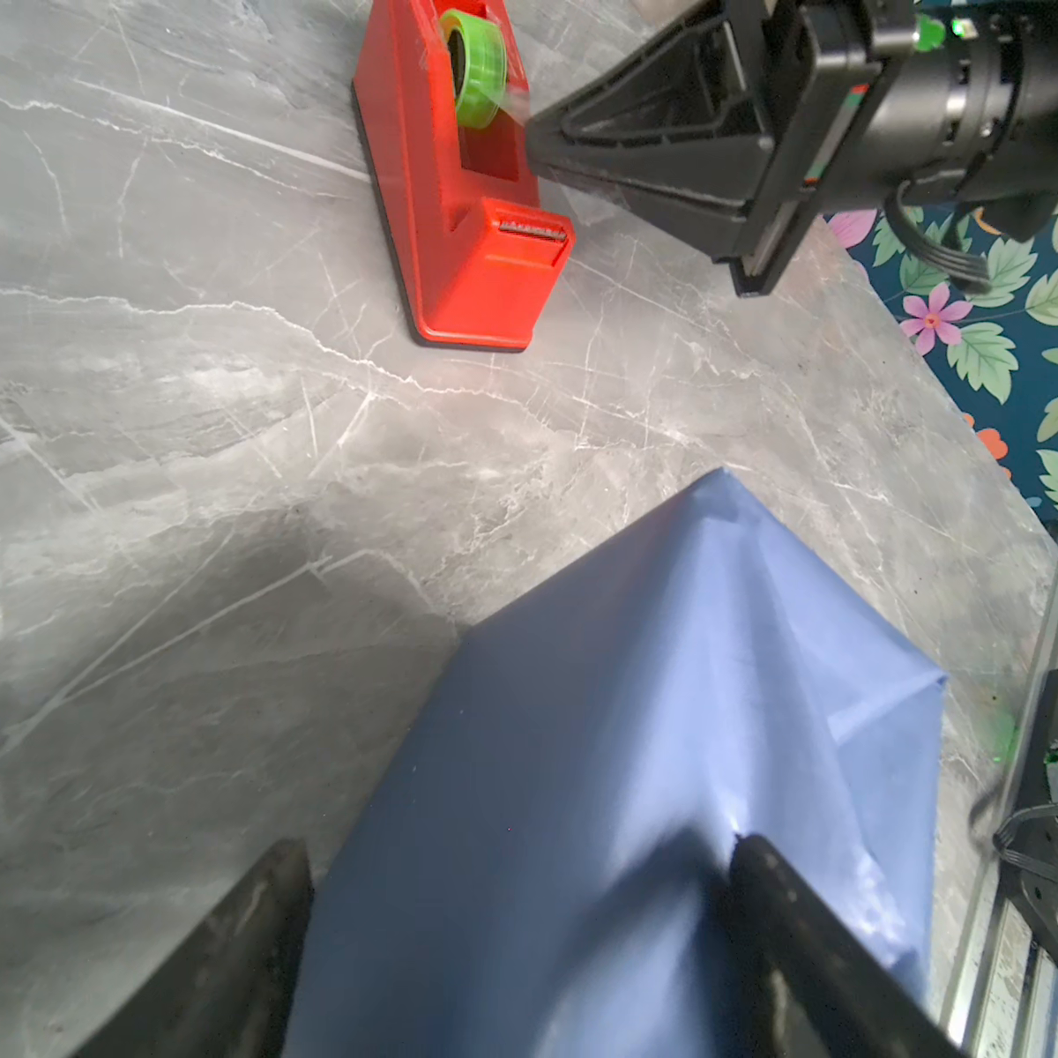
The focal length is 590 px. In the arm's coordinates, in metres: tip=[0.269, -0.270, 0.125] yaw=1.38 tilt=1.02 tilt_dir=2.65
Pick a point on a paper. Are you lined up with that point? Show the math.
Paper: at (625, 713)
Where the gripper would land if lowered vertically: (517, 875)
Error right in the picture: about 0.013 m
Error up in the picture: about 0.022 m
Picture right, in the arm's axes = (cos(yaw), sin(yaw)) = (cos(1.38), sin(1.38)) = (0.190, 0.982)
Picture up, in the arm's axes = (-sin(yaw), cos(yaw)) = (-0.982, 0.190)
Move = error right * picture right + error up * picture up = 0.013 * (0.190, 0.982) + 0.022 * (-0.982, 0.190) = (-0.019, 0.017) m
Goal = tip + move = (0.269, -0.270) + (-0.019, 0.017) = (0.250, -0.253) m
Distance to move = sqrt((-0.019)^2 + 0.017^2) = 0.025 m
Lined up (within 0.02 m)? 0.025 >= 0.02, so no
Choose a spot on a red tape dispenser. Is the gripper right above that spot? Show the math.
Red tape dispenser: at (462, 239)
Where the gripper would land if lowered vertically: (517, 875)
Error right in the picture: about 0.004 m
Error up in the picture: about 0.212 m
Picture right, in the arm's axes = (cos(yaw), sin(yaw)) = (cos(1.38), sin(1.38)) = (0.190, 0.982)
Picture up, in the arm's axes = (-sin(yaw), cos(yaw)) = (-0.982, 0.190)
Move = error right * picture right + error up * picture up = 0.004 * (0.190, 0.982) + 0.212 * (-0.982, 0.190) = (-0.207, 0.044) m
Goal = tip + move = (0.269, -0.270) + (-0.207, 0.044) = (0.062, -0.226) m
Distance to move = sqrt((-0.207)^2 + 0.044^2) = 0.212 m
Lined up (within 0.02 m)? 0.212 >= 0.02, so no
